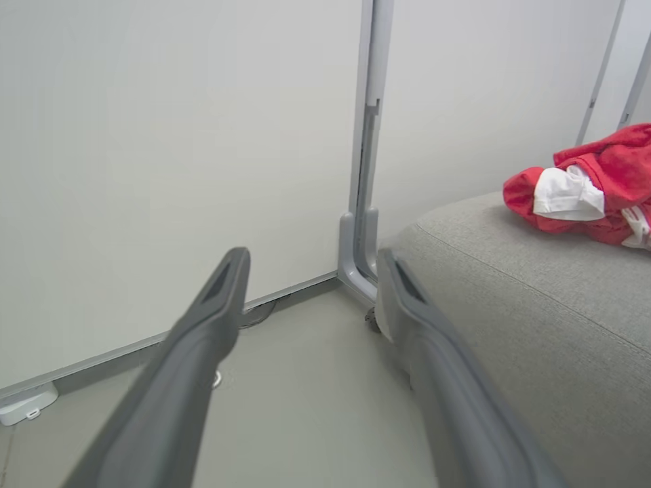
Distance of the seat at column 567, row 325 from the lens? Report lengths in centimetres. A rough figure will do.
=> 36 centimetres
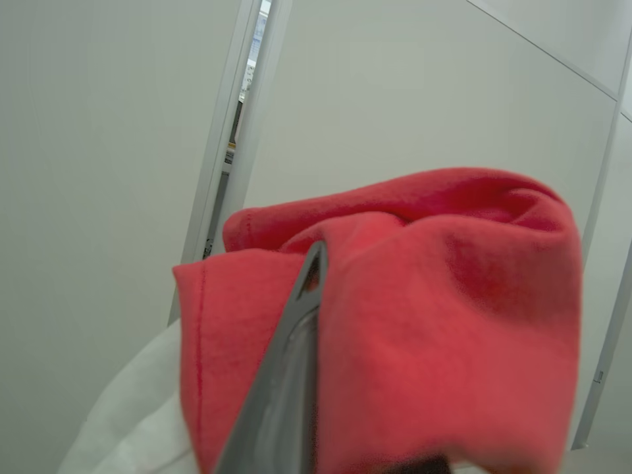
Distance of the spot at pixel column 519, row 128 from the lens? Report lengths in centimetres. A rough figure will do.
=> 79 centimetres
